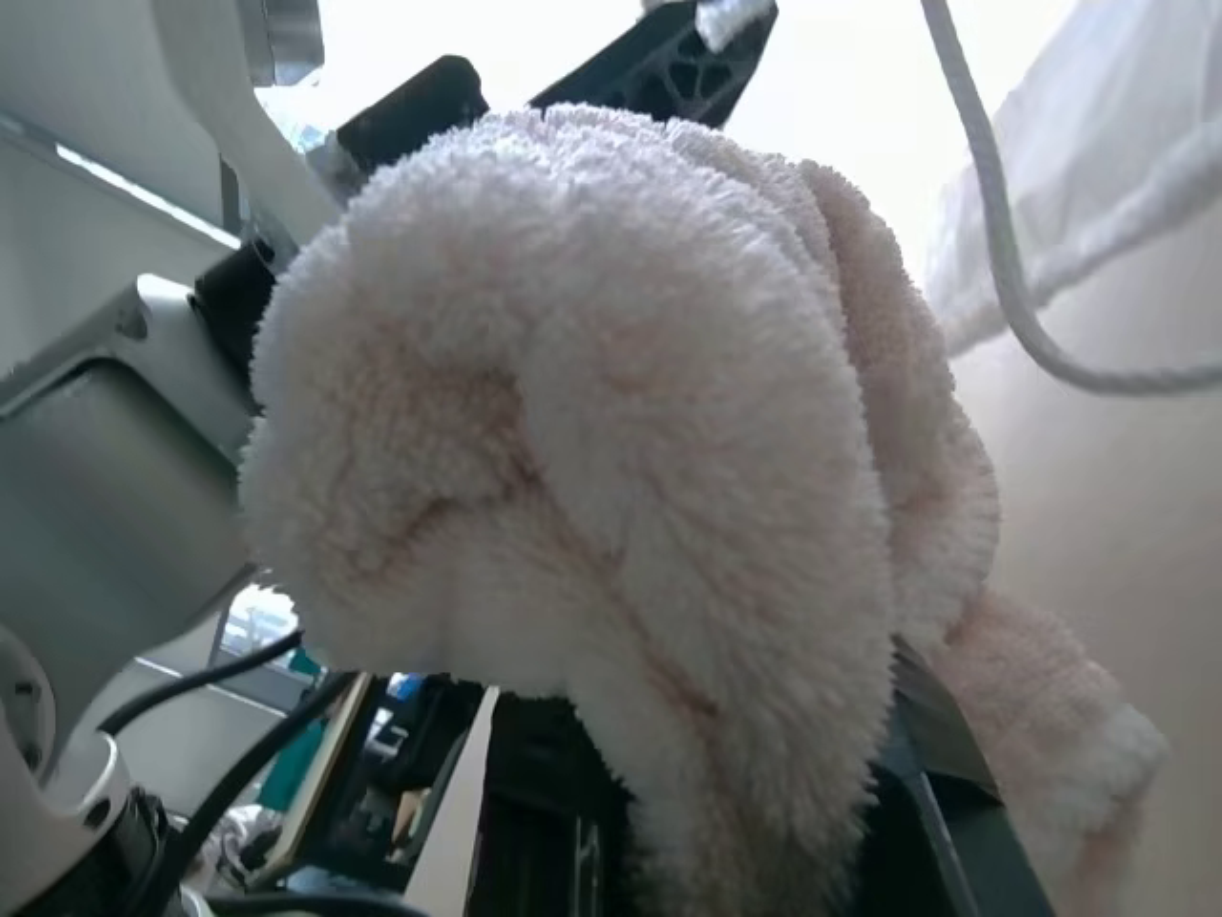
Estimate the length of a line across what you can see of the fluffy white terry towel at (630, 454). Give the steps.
Actual span ≈ 5.3 cm
Endpoints: (335, 228), (889, 652)
Span in pixels = √((889 − 335)² + (652 − 228)²) = 698 px
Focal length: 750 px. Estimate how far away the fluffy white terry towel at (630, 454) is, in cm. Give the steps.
Depth = focal length × actual span / span in pixels = 750 × 5.3 / 698 = 5.7 cm
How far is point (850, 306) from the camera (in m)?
0.09
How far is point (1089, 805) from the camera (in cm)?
8.2
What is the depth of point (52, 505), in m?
0.12
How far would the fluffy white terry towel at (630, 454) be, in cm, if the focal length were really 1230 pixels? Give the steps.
Depth = focal length × actual span / span in pixels = 1230 × 5.3 / 698 = 9.3 cm
